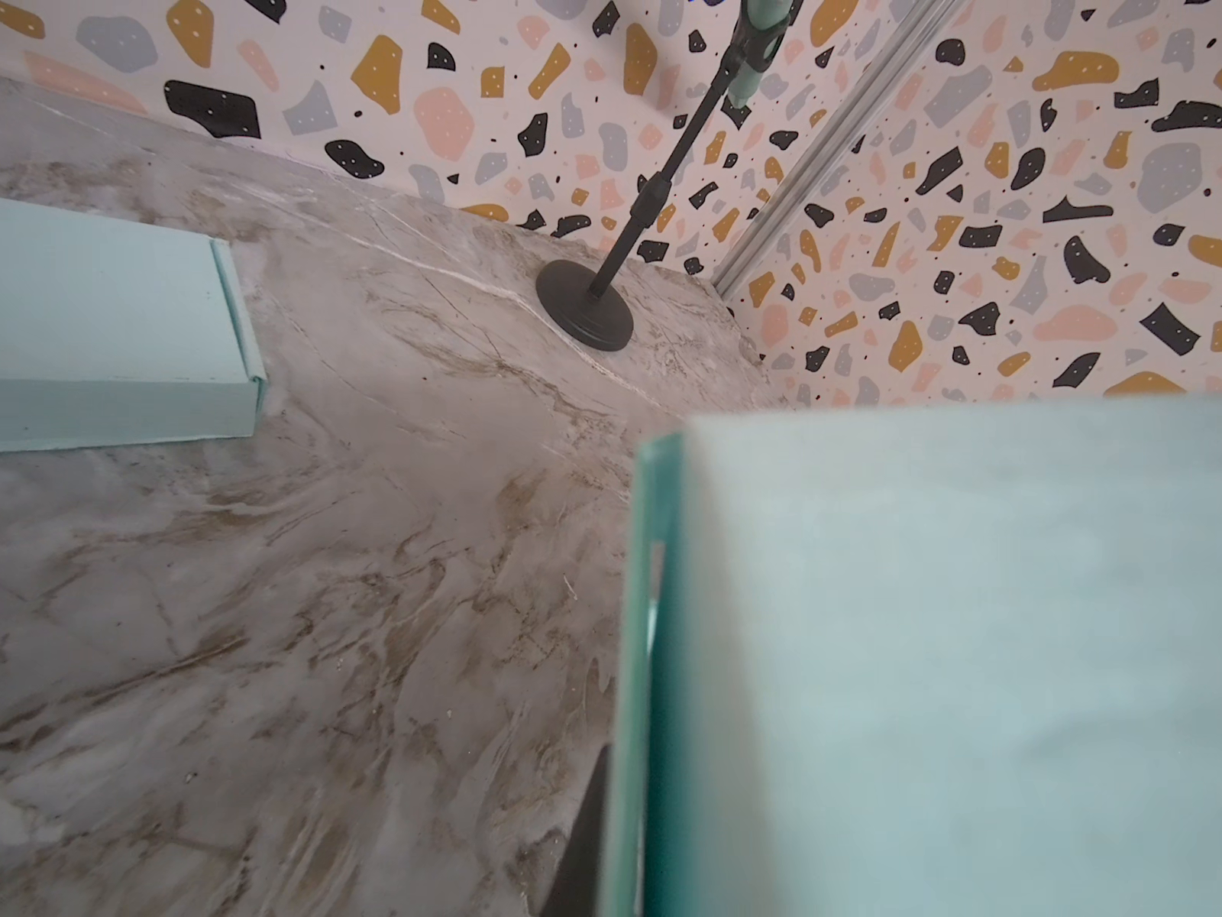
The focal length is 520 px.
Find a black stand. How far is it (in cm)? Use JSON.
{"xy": [580, 300], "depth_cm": 53.9}
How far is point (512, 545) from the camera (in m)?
0.351
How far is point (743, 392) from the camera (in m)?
0.685
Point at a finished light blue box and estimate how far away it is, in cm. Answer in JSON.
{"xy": [86, 329], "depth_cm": 23.3}
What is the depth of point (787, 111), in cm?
68.1
